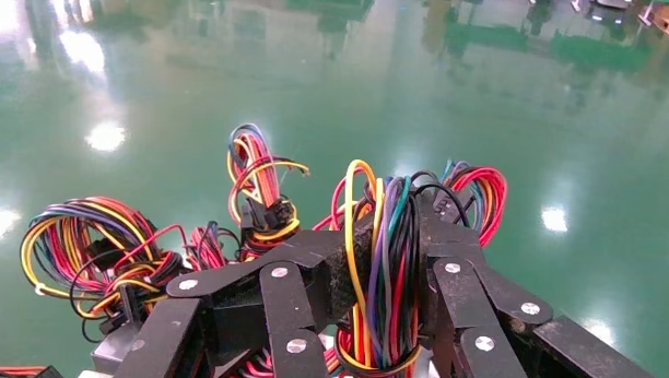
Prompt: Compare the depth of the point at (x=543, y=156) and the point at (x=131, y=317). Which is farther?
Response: point at (x=543, y=156)

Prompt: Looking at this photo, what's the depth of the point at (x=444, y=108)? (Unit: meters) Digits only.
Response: 2.83

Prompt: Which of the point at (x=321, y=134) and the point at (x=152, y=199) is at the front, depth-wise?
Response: point at (x=152, y=199)

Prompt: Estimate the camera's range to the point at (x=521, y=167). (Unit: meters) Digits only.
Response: 2.35

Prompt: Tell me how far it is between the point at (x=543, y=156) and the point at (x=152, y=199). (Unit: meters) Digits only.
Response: 1.91

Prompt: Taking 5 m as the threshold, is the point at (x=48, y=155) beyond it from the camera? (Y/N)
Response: N

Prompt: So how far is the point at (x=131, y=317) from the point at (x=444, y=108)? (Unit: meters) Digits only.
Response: 2.71

